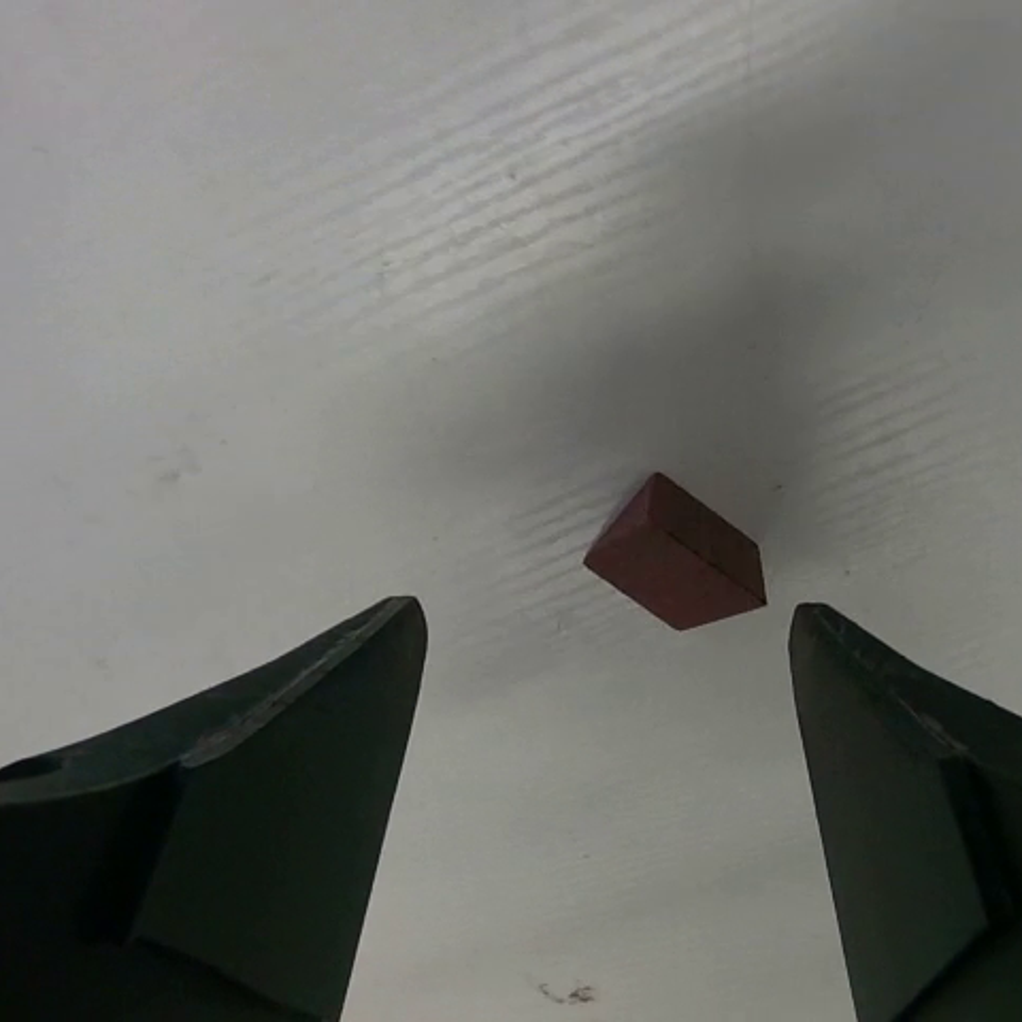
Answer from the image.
Is the measured width of the small reddish-brown wood block at (667, 552) above 0.02 metres? Write 1 for yes and 0 for no.
Answer: 1
Identify the direction, left or right, in which the small reddish-brown wood block at (667, 552) must move to be horizontally centred in the picture.
Answer: Left
